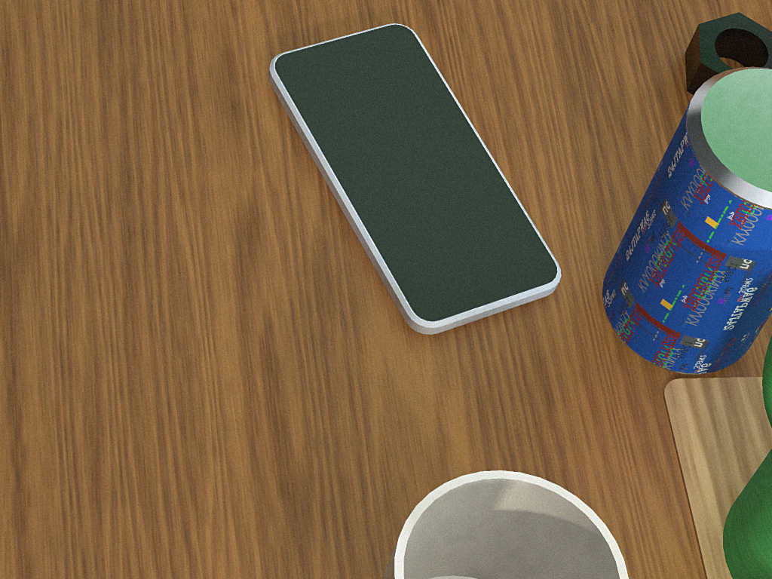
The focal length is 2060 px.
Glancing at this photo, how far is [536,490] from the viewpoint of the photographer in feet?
2.294

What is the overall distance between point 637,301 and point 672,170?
0.068m

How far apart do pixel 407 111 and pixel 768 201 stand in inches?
7.55

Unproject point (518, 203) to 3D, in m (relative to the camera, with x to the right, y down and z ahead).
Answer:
(0.055, -0.036, 0.853)

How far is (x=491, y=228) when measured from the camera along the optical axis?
0.843 m

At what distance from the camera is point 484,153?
2.834 feet

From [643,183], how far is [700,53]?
0.221 feet

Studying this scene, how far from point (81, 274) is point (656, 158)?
25.7 centimetres

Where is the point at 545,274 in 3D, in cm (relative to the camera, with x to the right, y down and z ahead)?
(6.5, -0.6, 83.5)

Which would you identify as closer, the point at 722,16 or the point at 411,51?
the point at 411,51

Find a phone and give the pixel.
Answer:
(413, 178)

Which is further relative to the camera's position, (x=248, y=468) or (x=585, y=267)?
(x=585, y=267)

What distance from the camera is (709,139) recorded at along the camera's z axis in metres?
0.740

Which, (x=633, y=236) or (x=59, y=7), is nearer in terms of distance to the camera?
(x=633, y=236)

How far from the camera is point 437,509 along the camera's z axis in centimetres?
69.7

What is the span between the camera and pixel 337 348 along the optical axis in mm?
807

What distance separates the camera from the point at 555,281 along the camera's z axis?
32.87 inches

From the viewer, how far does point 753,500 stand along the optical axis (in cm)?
76.0
